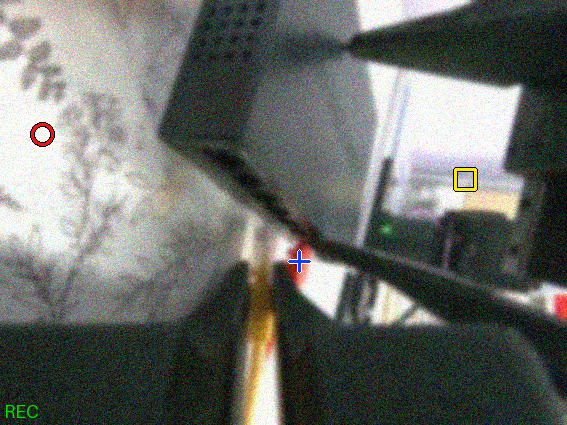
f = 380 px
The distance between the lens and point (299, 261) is 6.8 inches.
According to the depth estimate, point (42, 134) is 2.7 inches from the camera.
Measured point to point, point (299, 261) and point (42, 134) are 4.8 inches apart.
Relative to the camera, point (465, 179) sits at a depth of 30.2 inches.
